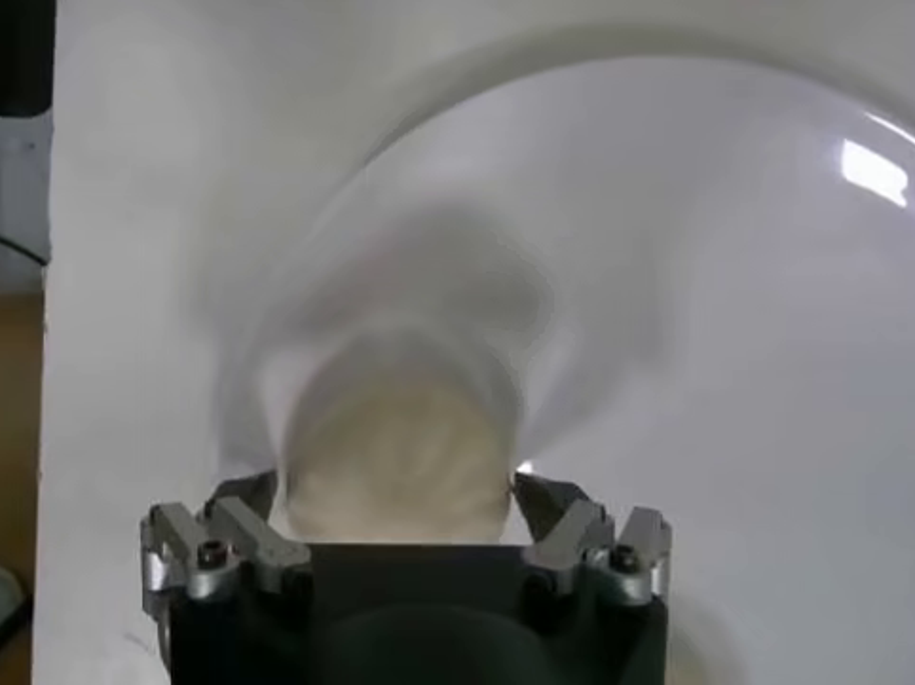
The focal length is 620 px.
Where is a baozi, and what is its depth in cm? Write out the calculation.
Pixel: (399, 444)
Edge pixels: (286, 434), (514, 438)
Size in pixels = √((514 - 286)² + (438 - 434)²) = 228 px
True size ≈ 8.6 cm
Depth = focal length × true size / size in pixels = 620 × 8.6 / 228 = 23.4 cm
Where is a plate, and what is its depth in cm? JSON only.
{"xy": [741, 367], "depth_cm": 23.4}
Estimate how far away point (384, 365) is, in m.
0.231
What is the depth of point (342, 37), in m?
0.238
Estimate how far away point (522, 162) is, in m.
0.217
